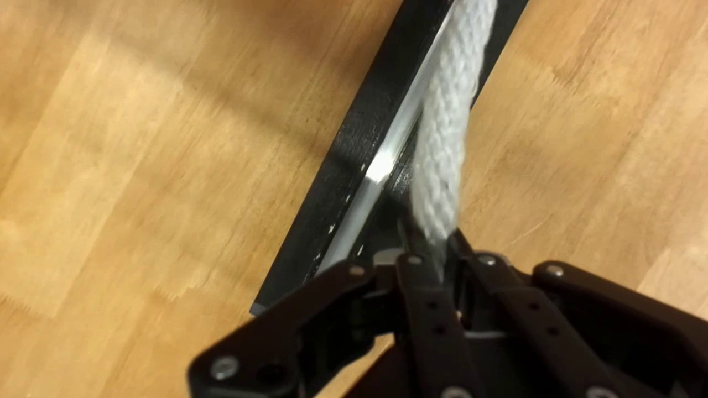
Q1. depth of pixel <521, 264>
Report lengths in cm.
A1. 32.1 cm

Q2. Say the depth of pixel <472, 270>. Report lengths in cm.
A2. 12.4 cm

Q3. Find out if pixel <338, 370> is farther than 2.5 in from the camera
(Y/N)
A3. Y

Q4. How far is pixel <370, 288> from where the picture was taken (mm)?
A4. 117 mm

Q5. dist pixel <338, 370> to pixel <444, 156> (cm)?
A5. 7.9 cm

